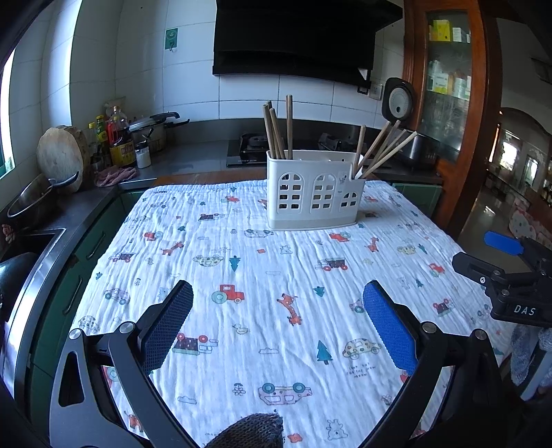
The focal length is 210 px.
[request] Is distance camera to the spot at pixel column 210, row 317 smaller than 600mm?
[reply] yes
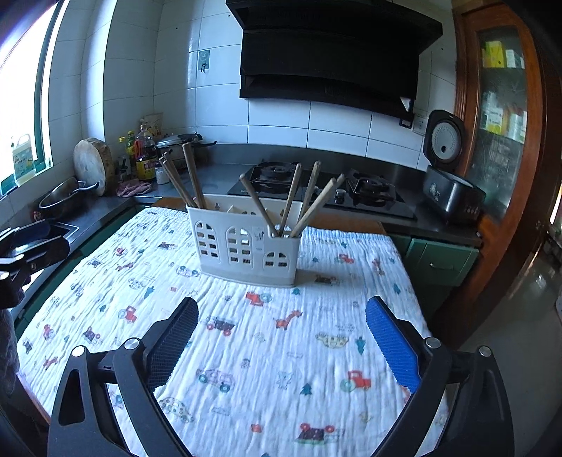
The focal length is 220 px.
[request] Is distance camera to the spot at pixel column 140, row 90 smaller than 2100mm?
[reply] yes
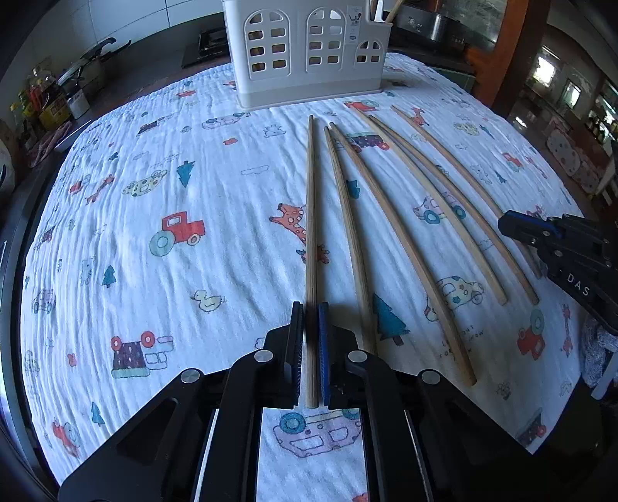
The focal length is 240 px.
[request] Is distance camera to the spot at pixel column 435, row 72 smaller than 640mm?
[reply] yes
